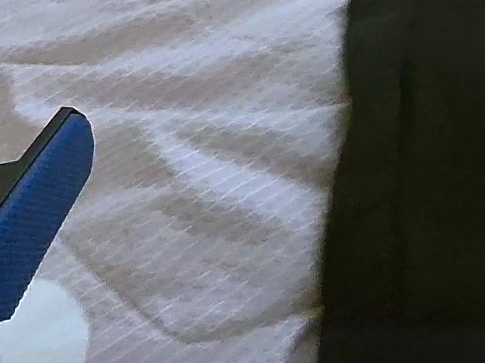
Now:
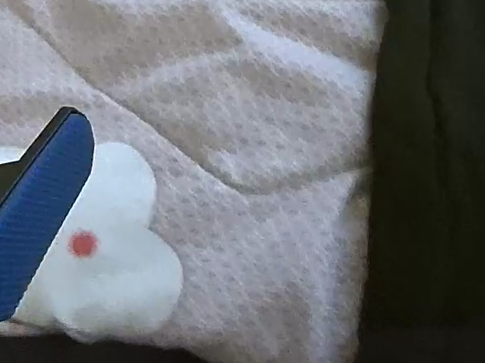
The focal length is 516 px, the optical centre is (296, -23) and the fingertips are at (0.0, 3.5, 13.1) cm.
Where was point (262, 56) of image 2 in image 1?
[198, 191]
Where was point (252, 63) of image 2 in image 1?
[186, 200]
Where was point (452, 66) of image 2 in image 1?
[421, 186]
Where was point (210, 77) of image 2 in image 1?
[142, 215]
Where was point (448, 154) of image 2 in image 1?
[409, 282]
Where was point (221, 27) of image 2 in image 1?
[154, 156]
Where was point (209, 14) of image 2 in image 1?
[142, 140]
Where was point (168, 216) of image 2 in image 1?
[101, 361]
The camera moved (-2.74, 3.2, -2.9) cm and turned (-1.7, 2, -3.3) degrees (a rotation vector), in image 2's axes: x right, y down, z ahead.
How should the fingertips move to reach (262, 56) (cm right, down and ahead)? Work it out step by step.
Same point in image 1: (198, 191)
Lens distortion: too large to triangulate
Estimated depth ~ 17.8 cm
Right of the camera = (x - centre x) * depth / focal length = (262 - 296) * 17.8 / 516 = -1.2 cm
Down from the camera = (y - centre y) * depth / focal length = (56 - (-23)) * 17.8 / 516 = 2.7 cm
From the fingertips = (right, down, depth) - fingertips = (-1.2, 2.7, 17.8) - (0.0, 3.5, 13.1) = (-1.2, -0.8, 4.7) cm
Is that point where the fingertips would close? no
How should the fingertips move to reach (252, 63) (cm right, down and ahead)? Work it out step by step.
Same point in image 1: (186, 200)
Lens distortion: too large to triangulate
Estimated depth ~ 17.6 cm
Right of the camera = (x - centre x) * depth / focal length = (252 - 296) * 17.6 / 516 = -1.5 cm
Down from the camera = (y - centre y) * depth / focal length = (63 - (-23)) * 17.6 / 516 = 2.9 cm
From the fingertips = (right, down, depth) - fingertips = (-1.5, 2.9, 17.6) - (0.0, 3.5, 13.1) = (-1.5, -0.6, 4.5) cm
Is that point where the fingertips would close? no
